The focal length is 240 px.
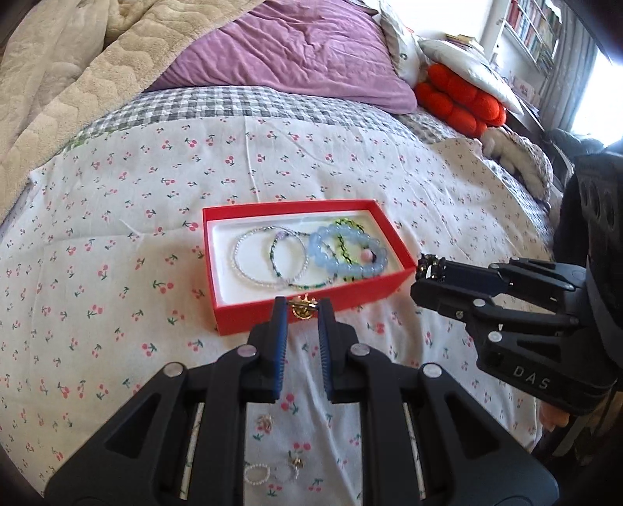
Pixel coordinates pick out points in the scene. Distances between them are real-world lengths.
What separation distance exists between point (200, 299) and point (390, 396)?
17.5 cm

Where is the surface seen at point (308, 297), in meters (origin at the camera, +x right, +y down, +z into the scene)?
(0.005, 0.036, 0.163)

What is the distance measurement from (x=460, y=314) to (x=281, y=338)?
0.311 ft

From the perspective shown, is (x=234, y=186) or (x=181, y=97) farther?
(x=181, y=97)

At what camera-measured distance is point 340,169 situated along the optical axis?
352 mm

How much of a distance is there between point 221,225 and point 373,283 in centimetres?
13.6

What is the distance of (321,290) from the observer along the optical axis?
165mm

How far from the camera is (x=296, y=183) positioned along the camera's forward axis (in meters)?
0.310

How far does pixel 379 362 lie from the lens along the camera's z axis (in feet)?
0.229

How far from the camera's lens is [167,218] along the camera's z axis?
22.8 cm

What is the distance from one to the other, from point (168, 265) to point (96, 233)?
10.9 centimetres

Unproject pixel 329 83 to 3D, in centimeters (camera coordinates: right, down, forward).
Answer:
(7.3, -41.8, 51.6)

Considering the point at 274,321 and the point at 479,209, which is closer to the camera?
the point at 274,321

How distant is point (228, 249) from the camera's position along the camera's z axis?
19.1 centimetres

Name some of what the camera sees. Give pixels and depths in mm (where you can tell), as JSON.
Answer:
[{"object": "pearl ring", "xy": [257, 475]}, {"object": "red box", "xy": [363, 296], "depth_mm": 205}]

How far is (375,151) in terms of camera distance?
0.393 meters

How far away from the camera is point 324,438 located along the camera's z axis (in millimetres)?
142

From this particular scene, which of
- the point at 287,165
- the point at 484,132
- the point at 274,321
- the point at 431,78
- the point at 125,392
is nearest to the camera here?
the point at 274,321
